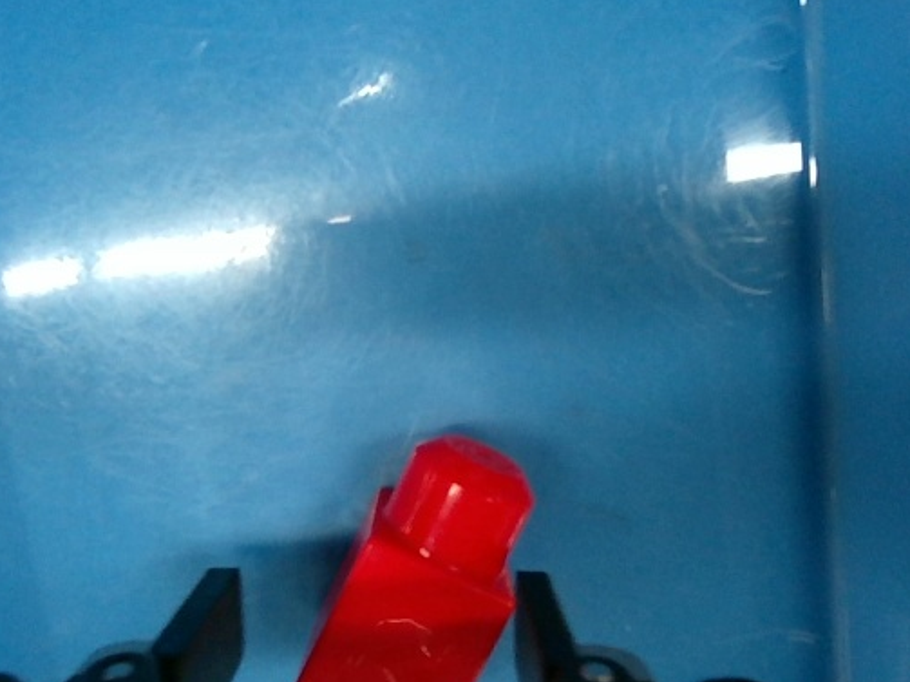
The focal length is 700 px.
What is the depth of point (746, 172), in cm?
14.8
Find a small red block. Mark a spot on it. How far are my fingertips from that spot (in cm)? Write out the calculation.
Where the fingertips would meet: pixel (376, 631), depth ≈ 16.4 cm
Small red block: pixel (415, 612), depth ≈ 13.4 cm
Ahead = object depth − fingertip depth = 13.4 − 16.4 = -3.0 cm
Right of the fingertips ≈ 0.9 cm
Down from the fingertips ≈ -1.5 cm
Straight-line distance = √(ahead² + right² + down²) = √((-3.0)² + 0.9² + (-1.5)²) = 3.5 cm
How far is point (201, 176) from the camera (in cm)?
14.9
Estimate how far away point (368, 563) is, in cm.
13.4
